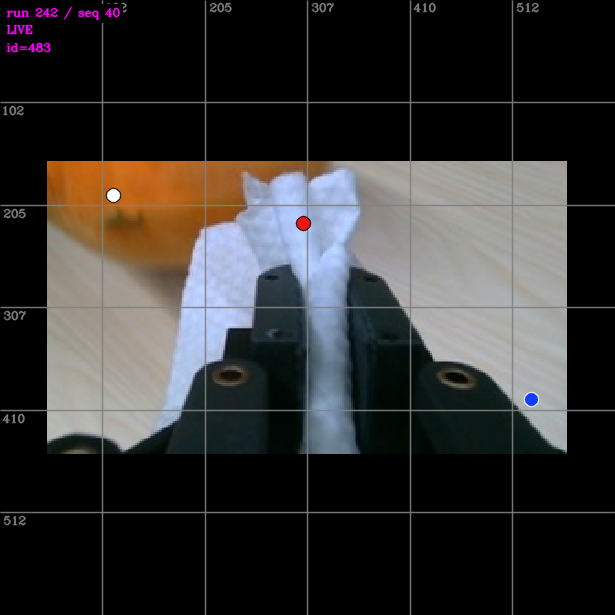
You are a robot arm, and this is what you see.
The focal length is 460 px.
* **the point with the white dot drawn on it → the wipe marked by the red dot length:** 9 cm
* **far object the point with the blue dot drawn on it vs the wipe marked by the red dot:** the point with the blue dot drawn on it
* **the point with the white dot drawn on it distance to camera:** 17 cm
